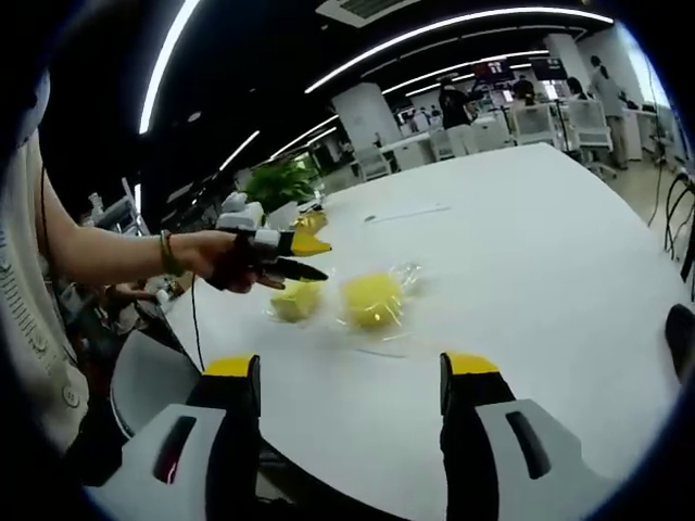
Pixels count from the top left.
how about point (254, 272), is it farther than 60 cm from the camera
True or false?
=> False
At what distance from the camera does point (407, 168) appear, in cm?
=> 312.8 cm
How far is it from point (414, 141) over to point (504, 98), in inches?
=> 62.9 in
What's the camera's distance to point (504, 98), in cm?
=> 205.3 cm
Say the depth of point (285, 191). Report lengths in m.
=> 0.892 m
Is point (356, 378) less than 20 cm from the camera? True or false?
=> False
